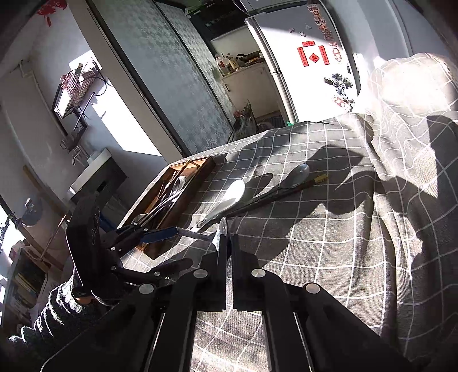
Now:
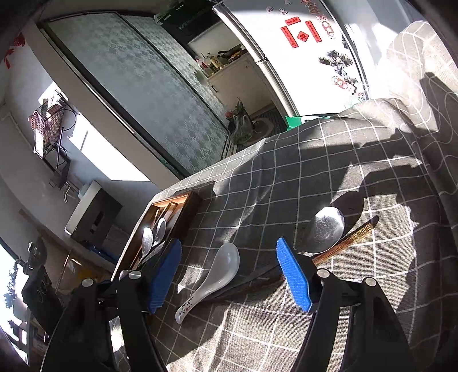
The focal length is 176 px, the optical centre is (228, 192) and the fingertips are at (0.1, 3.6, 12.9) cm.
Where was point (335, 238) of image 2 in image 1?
[304, 180]
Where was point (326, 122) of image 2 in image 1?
[311, 124]
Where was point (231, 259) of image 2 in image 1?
[239, 189]
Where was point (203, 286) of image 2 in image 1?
[216, 209]
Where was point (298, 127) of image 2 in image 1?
[292, 125]
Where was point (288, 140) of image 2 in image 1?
[283, 132]
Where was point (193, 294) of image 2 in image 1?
[207, 215]
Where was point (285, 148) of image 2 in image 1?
[280, 136]
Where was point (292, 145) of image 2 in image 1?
[286, 134]
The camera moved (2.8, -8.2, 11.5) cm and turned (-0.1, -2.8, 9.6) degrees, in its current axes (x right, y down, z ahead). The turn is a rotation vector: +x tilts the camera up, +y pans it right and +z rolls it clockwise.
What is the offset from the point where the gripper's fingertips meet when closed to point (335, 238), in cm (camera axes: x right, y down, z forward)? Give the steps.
In image 1: (304, 180)
Lens distortion: too large to triangulate
Depth by eye ≈ 13.2 cm
Right of the camera ≈ 9.6 cm
Down from the camera ≈ 4.1 cm
From the fingertips = (right, down, depth) - fingertips = (9.6, 4.1, 13.2) - (0.1, 3.6, 12.9) = (9.5, 0.5, 0.3) cm
Between the fingers? no
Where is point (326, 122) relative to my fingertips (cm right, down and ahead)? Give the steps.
In image 1: (311, 124)
Lens distortion: too large to triangulate
Depth by eye ≈ 23.0 cm
Right of the camera ≈ 15.4 cm
Down from the camera ≈ -11.0 cm
From the fingertips = (right, down, depth) - fingertips = (15.4, -11.0, 23.0) - (0.1, 3.6, 12.9) = (15.3, -14.6, 10.1) cm
Between the fingers? no
